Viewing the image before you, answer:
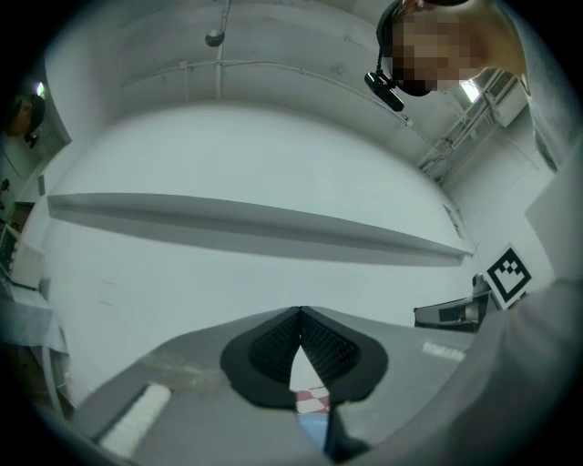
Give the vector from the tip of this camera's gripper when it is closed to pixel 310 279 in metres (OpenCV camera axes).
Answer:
(0.067, 0.147, 0.497)

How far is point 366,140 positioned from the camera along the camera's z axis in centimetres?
141.5

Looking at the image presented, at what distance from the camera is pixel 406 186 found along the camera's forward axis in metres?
1.088

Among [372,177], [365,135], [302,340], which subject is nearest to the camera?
[302,340]

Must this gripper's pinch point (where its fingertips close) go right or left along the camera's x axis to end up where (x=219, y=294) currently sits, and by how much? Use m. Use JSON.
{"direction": "left", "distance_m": 0.304}

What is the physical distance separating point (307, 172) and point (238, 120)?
0.821 meters

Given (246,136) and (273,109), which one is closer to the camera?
(246,136)

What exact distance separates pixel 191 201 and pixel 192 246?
19.8 centimetres

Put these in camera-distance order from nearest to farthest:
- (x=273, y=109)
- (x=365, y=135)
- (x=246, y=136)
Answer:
(x=246, y=136)
(x=273, y=109)
(x=365, y=135)

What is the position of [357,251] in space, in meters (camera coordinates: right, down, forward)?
(0.370, 0.090, 0.750)

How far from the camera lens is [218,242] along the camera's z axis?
57.6 cm

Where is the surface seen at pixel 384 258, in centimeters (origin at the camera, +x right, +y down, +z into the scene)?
(58.9, 14.2, 78.7)

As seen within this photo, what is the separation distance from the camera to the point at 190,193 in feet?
1.551

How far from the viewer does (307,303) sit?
553 mm

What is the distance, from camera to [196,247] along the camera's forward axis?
538mm

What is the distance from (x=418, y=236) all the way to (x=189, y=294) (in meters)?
1.315

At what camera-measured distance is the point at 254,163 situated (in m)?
0.644

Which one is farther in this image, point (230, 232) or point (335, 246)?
point (335, 246)

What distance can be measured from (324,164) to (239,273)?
2.599 feet

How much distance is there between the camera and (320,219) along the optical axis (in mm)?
617

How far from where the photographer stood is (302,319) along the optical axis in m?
0.099

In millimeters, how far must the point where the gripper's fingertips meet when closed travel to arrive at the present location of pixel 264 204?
476

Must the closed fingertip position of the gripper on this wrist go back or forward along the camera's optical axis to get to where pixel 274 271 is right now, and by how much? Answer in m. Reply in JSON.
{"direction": "forward", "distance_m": 0.475}

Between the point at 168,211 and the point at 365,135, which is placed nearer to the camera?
the point at 168,211

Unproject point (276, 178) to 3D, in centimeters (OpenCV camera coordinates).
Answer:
(-8.2, -27.3, 62.1)

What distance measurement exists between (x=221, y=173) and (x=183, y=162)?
9.86 inches

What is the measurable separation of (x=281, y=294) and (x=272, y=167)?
616mm
